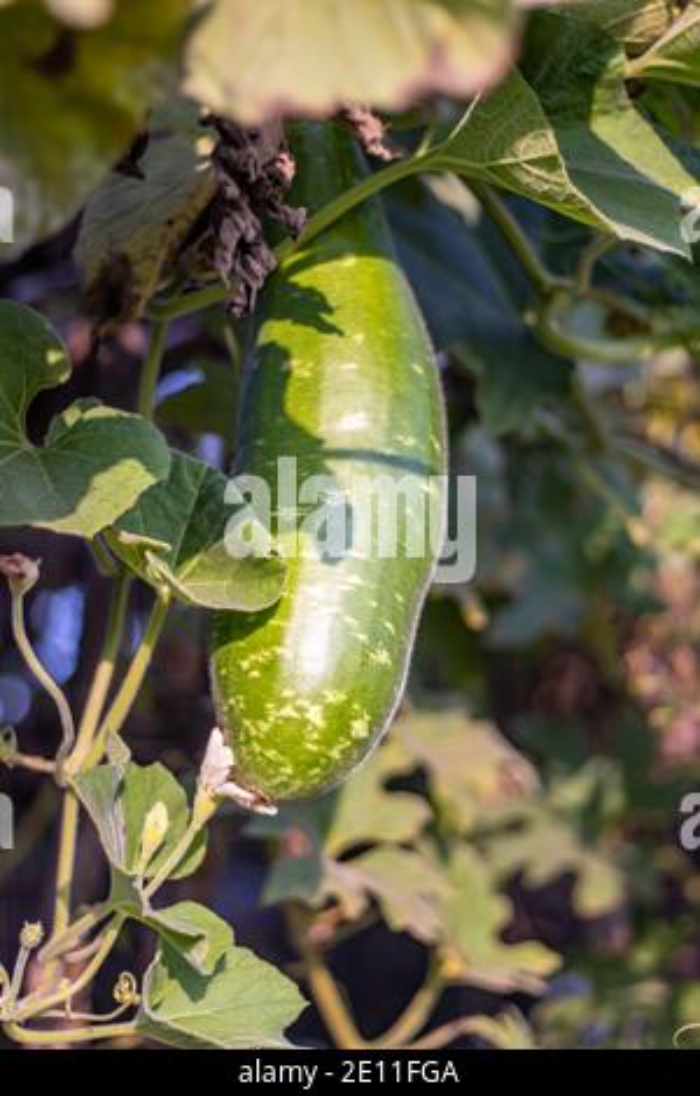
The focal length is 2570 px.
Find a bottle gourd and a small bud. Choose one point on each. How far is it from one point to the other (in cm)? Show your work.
Bottle gourd: at (353, 441), depth ≈ 136.8 cm
Small bud: at (152, 833), depth ≈ 134.4 cm
Difference in the image plane ≈ 23.1 cm
Depth difference = 136.8 - 134.4 = 2.4 cm
Total distance = √(difference in the image plane² + depth difference²) = √(23.1² + 2.4²) = 23.2 cm
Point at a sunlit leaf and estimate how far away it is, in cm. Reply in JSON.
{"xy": [194, 542], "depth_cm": 136.6}
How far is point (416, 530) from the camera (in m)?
1.36
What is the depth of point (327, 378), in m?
1.38
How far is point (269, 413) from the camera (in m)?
1.39
